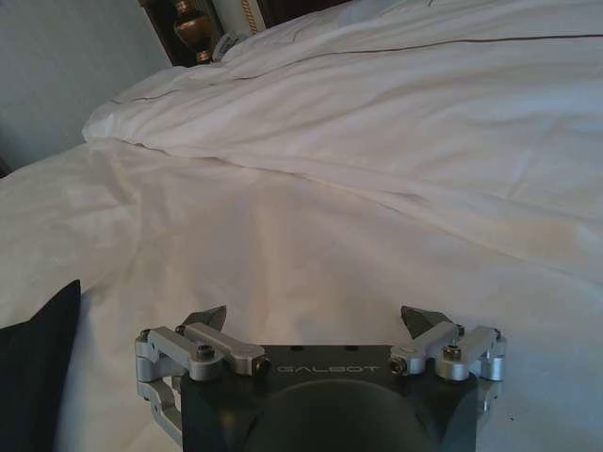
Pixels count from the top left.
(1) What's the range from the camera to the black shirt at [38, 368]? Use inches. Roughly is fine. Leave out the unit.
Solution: 11
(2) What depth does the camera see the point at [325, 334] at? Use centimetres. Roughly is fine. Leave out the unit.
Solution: 23
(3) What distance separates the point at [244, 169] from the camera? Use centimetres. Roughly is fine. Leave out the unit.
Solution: 51
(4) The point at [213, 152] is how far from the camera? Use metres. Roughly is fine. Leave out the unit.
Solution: 0.55
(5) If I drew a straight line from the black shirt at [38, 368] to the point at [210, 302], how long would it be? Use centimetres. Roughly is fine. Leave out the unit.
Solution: 13
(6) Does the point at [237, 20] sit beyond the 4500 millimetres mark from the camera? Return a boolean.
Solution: False
